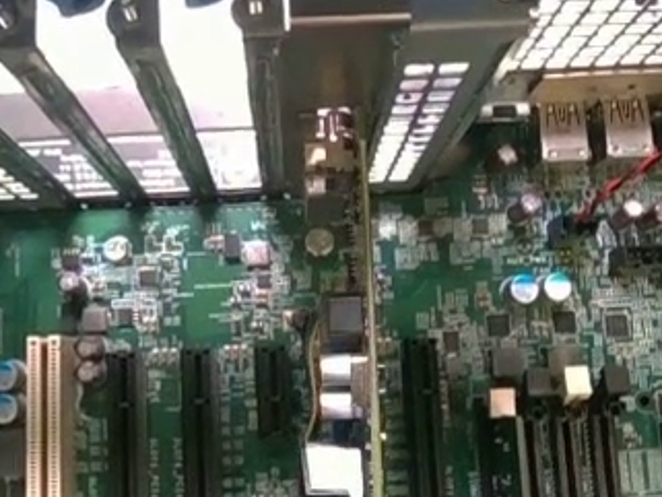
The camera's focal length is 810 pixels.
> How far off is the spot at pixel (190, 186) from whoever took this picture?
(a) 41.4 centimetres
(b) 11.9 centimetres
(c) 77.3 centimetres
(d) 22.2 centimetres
d
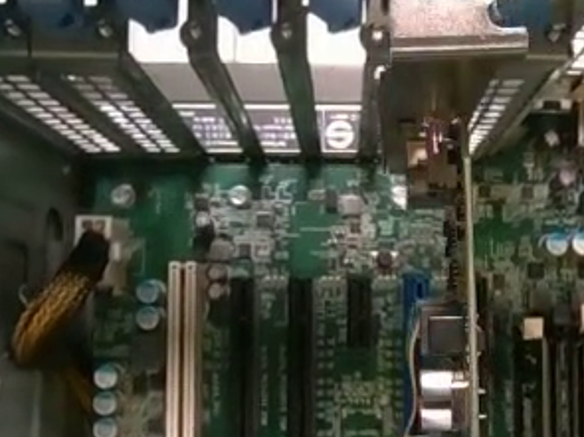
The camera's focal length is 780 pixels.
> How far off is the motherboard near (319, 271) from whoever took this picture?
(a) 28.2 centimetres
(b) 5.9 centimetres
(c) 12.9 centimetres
a
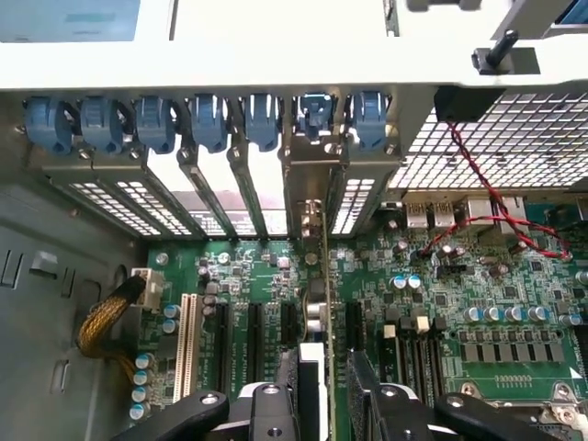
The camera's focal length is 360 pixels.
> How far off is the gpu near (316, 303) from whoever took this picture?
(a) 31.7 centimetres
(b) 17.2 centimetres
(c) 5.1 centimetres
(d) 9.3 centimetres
b
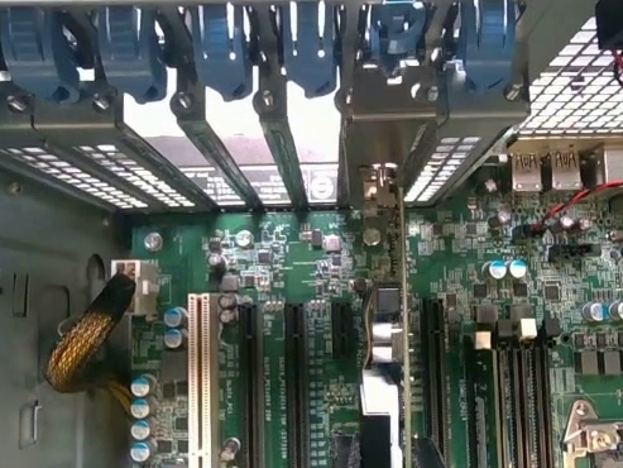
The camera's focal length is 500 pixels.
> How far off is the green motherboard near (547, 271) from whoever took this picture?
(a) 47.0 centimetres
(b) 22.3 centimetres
b
